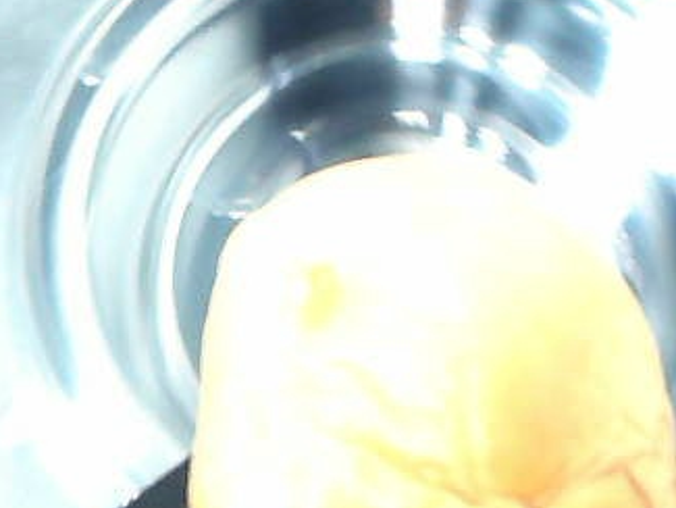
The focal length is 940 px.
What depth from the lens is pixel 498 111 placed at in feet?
1.170

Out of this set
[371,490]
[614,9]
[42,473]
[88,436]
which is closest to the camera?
[371,490]

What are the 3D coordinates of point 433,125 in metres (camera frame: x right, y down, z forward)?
(0.038, -0.051, 0.370)

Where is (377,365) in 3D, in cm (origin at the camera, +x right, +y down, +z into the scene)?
(0.4, 1.0, 8.5)

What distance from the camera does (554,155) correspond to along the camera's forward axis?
0.349m

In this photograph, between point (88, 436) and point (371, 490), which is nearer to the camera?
point (371, 490)

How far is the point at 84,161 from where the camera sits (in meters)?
0.304

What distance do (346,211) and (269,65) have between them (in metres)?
0.252

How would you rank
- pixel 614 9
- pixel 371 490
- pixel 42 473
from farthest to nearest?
pixel 42 473 → pixel 614 9 → pixel 371 490

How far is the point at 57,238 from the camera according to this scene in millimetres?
296

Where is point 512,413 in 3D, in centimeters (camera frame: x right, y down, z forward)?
(1.5, 1.4, 8.3)

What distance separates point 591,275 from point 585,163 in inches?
9.97

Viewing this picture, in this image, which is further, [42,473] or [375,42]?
[42,473]

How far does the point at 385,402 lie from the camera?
0.083m

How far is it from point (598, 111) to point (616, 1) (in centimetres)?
4.2

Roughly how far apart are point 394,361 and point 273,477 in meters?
0.015

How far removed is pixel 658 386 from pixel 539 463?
0.070 ft

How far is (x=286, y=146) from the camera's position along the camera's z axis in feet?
1.213

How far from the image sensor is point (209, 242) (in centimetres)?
36.4

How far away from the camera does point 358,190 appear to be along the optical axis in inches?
3.93

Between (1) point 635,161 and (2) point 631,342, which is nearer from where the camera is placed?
(2) point 631,342

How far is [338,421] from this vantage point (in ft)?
0.273

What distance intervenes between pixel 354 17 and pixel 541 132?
81 millimetres
